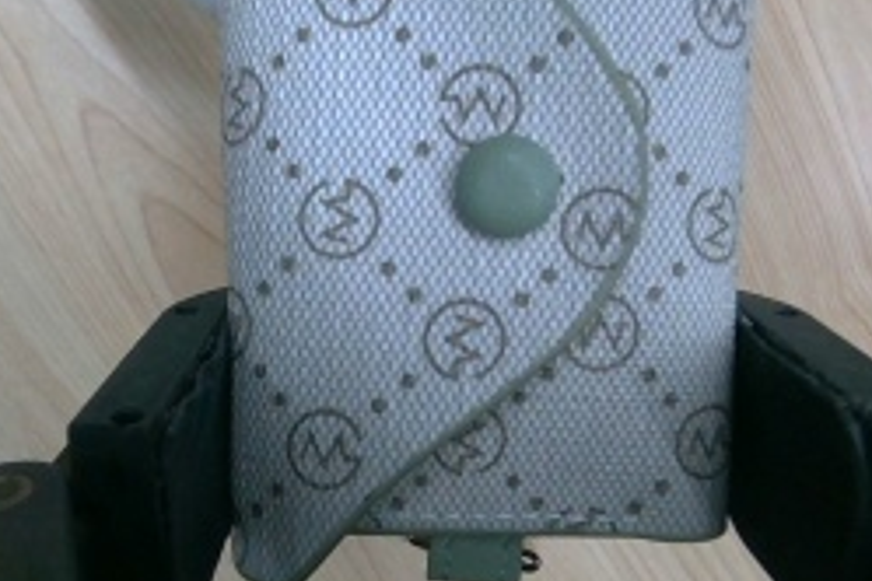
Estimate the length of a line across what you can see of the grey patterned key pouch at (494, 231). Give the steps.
Actual size: about 5.3 cm
Edge pixels: (232, 231), (733, 231)
Size in pixels = 733 - 232 = 501 px
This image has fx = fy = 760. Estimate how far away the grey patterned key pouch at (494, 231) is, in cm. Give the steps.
Distance from the camera = focal length * actual size / size in pixels = 760 * 5.3 / 501 = 8.0 cm
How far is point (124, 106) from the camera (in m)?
0.204
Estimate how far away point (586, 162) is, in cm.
7.8
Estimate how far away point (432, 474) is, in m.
0.083
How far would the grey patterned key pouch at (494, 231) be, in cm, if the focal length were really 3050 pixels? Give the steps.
Distance from the camera = focal length * actual size / size in pixels = 3050 * 5.3 / 501 = 32.3 cm
